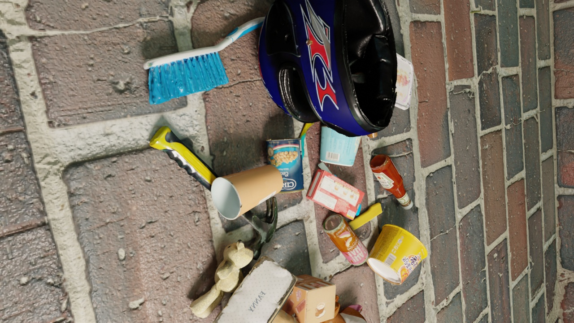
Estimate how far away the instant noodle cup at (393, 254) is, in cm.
110.8
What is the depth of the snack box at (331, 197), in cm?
99.2
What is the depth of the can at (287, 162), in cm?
85.6
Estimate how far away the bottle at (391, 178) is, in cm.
115.6
